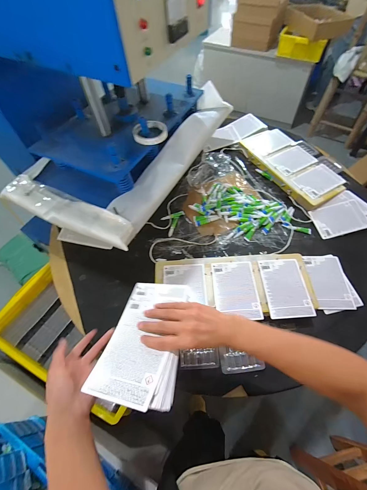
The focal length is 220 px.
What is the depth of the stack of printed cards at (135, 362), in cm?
36.7
